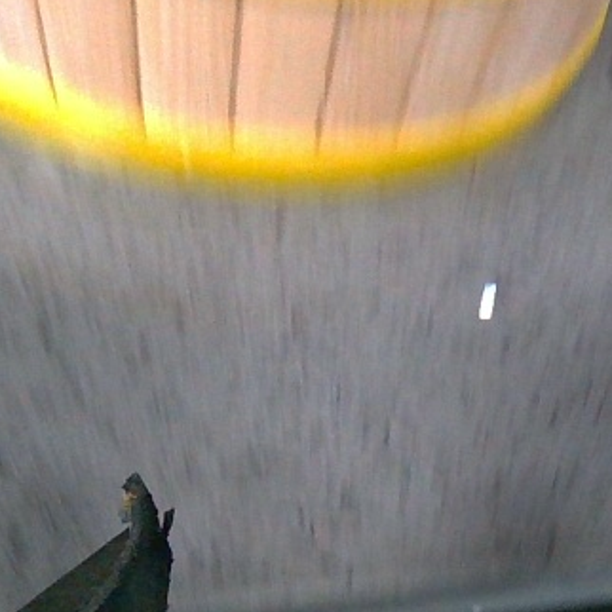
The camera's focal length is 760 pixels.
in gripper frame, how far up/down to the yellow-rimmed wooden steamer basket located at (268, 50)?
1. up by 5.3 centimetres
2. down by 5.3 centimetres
1. up by 5.3 centimetres
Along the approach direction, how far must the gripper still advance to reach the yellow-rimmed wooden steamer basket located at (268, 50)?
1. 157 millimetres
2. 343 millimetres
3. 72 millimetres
3. 72 millimetres
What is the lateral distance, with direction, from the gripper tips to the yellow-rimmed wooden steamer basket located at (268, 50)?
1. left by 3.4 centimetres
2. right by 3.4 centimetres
1. left by 3.4 centimetres
